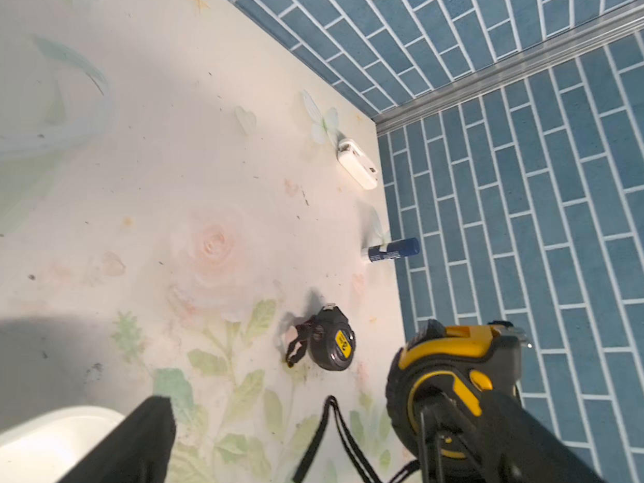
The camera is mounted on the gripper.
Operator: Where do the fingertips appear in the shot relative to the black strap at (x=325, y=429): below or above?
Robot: In the shot, the fingertips are above the black strap at (x=325, y=429).
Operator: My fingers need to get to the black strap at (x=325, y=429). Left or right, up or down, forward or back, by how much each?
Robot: The black strap at (x=325, y=429) is 0.002 meters right, 0.339 meters down and 0.202 meters forward.
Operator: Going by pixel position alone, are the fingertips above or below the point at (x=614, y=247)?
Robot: The fingertips appear below the point at (x=614, y=247) in the picture.
